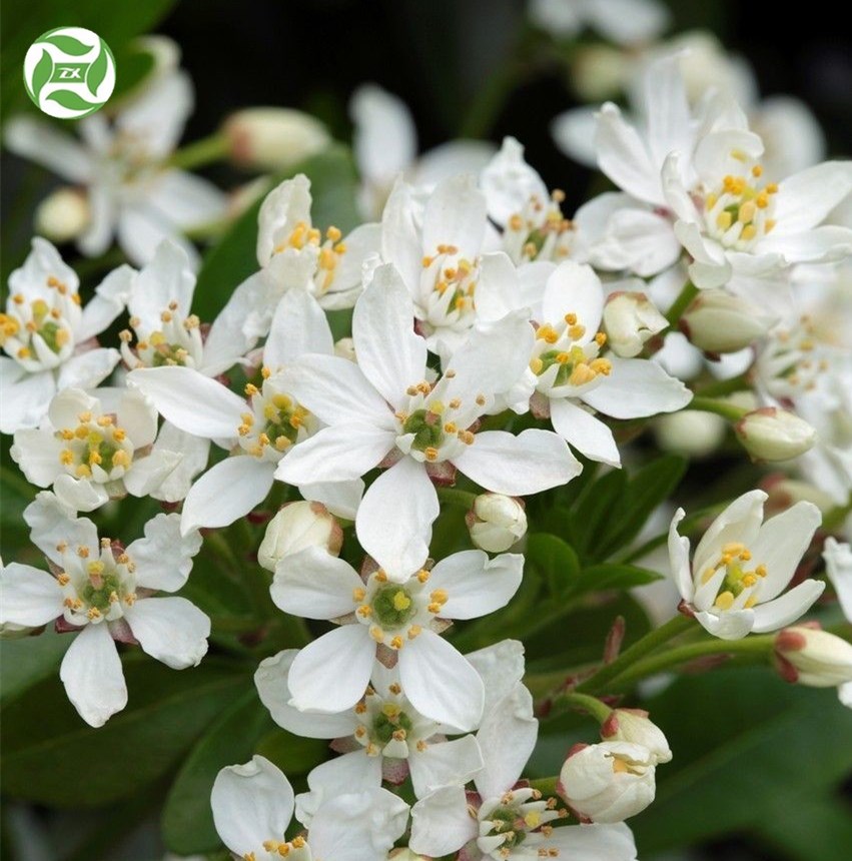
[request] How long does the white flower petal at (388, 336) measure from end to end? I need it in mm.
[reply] 13
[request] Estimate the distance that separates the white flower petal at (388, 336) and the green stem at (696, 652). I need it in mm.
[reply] 41
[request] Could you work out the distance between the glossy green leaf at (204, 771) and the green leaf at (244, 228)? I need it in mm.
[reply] 61
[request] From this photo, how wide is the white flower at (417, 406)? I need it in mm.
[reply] 28
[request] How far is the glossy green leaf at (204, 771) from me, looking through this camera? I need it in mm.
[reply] 216
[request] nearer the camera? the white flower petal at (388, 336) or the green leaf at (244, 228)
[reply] white flower petal
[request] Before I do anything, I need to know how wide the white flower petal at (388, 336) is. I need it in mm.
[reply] 6
